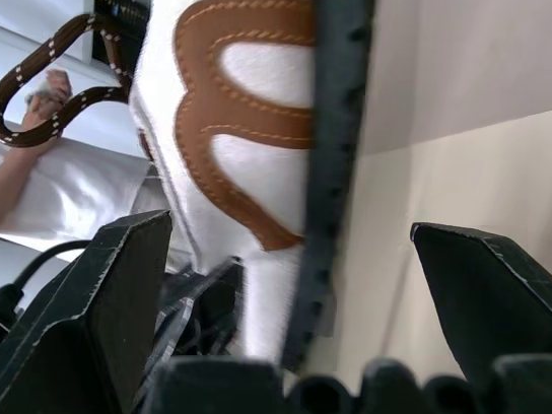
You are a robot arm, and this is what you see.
Is it the surface at [82, 286] or the surface at [266, 4] that's farther from the camera?
The surface at [266, 4].
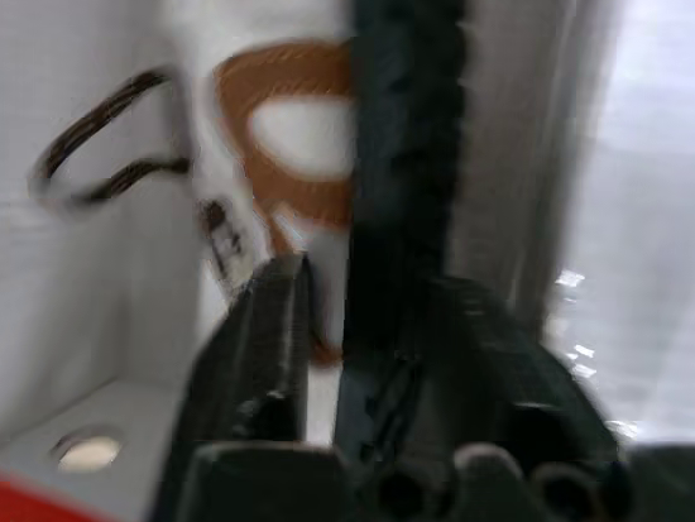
Is it the surface at [368, 197] or the surface at [201, 386] that's farther from the camera?
The surface at [368, 197].
